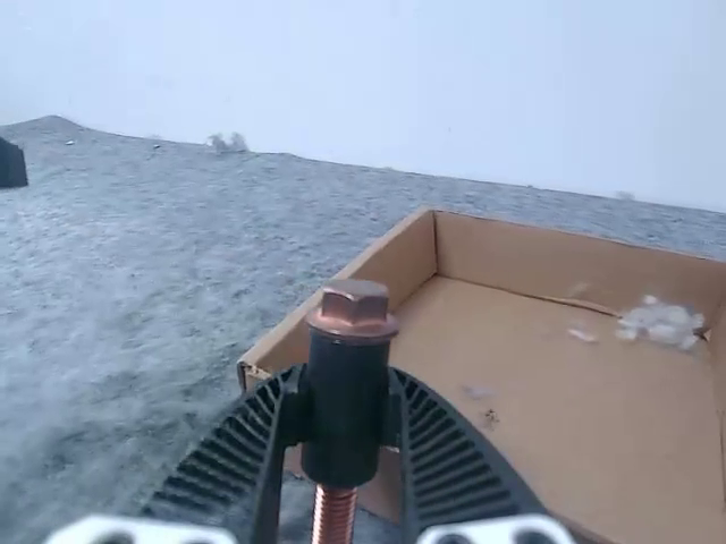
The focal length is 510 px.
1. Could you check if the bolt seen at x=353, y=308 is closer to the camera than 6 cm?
no
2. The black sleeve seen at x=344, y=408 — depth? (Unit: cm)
10.8 cm
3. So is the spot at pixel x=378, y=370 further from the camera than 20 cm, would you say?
no
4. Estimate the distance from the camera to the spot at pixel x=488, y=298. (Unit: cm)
26.5 cm
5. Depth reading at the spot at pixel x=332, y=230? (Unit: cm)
35.1 cm
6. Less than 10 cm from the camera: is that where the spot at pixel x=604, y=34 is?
no
